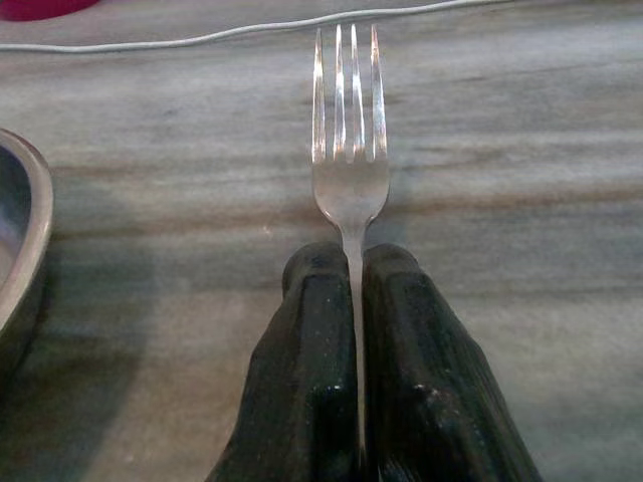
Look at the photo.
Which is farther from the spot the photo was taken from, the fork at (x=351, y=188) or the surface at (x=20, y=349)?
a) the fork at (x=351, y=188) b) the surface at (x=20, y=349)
a
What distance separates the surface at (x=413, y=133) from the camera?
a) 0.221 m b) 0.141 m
b
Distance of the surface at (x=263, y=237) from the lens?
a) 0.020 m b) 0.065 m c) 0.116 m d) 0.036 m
c
